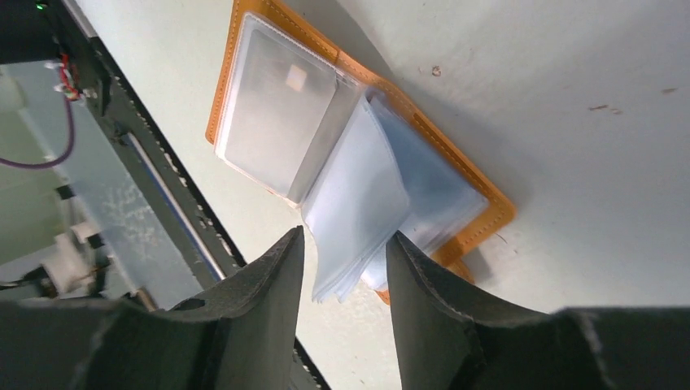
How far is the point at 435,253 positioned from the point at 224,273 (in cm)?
26.9

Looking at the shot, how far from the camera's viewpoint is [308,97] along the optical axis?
164 mm

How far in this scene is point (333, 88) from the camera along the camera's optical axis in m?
0.157

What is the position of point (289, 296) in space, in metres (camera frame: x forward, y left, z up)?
(0.109, 0.018, -0.031)

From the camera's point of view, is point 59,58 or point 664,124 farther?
point 59,58

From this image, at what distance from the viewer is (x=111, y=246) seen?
68.1 cm

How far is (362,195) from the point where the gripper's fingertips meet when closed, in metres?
0.019

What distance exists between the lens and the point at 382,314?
22.2 centimetres

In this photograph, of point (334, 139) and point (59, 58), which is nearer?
point (334, 139)

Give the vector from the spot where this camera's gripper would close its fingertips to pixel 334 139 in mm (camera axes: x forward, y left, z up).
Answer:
(23, 5, 44)

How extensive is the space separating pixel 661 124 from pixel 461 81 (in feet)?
0.205

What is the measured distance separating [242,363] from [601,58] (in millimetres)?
126

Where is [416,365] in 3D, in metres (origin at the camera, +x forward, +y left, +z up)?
(0.086, -0.017, -0.042)

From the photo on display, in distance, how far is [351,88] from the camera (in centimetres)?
15.6

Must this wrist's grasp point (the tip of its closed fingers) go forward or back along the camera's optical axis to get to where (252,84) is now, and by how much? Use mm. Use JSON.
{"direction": "forward", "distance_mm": 22}

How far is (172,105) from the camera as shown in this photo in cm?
29.5

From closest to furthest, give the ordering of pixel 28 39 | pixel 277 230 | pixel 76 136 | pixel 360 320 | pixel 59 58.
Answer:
pixel 360 320 < pixel 277 230 < pixel 28 39 < pixel 59 58 < pixel 76 136

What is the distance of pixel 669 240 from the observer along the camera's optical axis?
11.1 cm

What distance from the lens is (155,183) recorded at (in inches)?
15.11

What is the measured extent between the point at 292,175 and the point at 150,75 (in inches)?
7.76

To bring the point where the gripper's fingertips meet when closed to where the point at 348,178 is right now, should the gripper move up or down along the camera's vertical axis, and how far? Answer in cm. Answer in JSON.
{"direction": "up", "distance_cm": 2.5}

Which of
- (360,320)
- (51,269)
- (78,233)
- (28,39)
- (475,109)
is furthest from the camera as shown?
(51,269)

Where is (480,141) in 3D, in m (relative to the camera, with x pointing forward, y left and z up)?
(0.139, -0.052, 0.021)

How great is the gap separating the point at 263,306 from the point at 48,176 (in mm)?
1815

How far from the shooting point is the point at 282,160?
0.194 metres

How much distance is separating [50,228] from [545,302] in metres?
2.104

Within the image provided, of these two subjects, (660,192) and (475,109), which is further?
(475,109)
